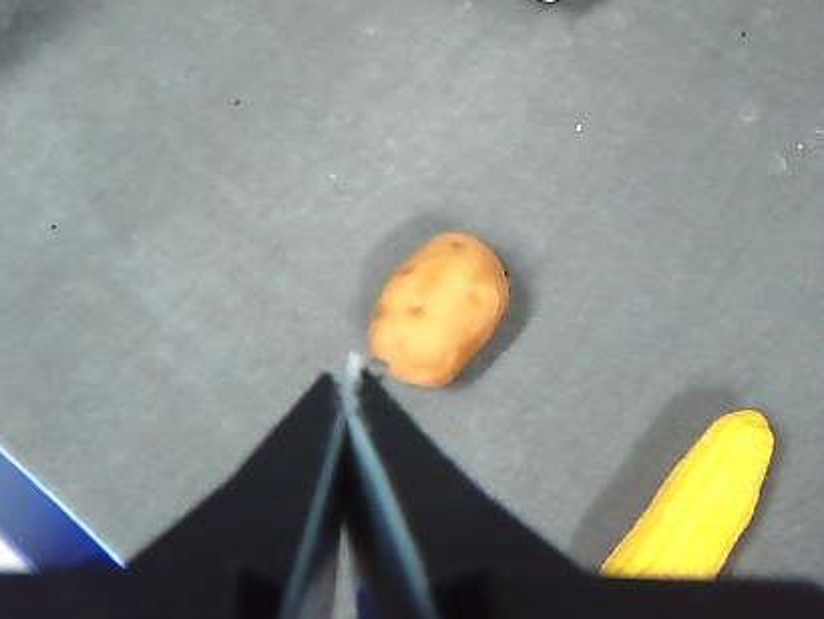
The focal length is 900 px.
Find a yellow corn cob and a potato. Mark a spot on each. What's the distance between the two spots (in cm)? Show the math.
Yellow corn cob: pixel (684, 535), depth ~ 41.9 cm
Potato: pixel (443, 302), depth ~ 47.0 cm
Gap in the image plane ~ 14.7 cm
Depth gap = 47.0 - 41.9 = 5.1 cm
Straight-line distance = sqrt(gap in the image plane**2 + depth gap**2) = sqrt(14.7**2 + 5.1**2) = 15.6 cm
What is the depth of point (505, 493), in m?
0.477
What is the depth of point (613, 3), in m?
0.622
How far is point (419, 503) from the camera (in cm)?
9.2
